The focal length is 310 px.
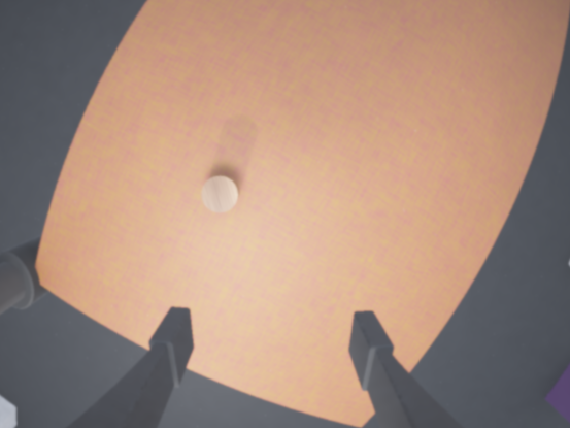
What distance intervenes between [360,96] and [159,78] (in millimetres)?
231

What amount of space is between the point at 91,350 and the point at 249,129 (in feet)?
4.54

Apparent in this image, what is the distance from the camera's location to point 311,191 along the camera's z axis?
353 millimetres

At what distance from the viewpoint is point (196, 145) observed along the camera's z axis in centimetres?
33.4

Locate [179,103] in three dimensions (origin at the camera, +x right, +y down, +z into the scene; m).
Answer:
(-0.117, -0.124, 0.323)

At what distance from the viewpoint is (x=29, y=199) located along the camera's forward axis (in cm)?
101.7

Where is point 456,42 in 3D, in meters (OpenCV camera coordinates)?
(0.230, -0.229, 0.334)

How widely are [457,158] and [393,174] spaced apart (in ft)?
0.32

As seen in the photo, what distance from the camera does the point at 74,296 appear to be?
351 mm

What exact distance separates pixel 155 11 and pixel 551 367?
272.1 cm

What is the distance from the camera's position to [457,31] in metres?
0.33

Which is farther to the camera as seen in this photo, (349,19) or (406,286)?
(406,286)

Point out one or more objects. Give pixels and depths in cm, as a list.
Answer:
- cylinder (221, 193): 31.4 cm

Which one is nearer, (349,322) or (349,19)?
(349,19)

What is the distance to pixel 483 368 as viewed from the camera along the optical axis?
1.37 meters

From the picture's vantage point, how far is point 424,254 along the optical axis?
380 millimetres

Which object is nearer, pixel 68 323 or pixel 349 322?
pixel 349 322

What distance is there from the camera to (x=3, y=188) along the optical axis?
3.257ft
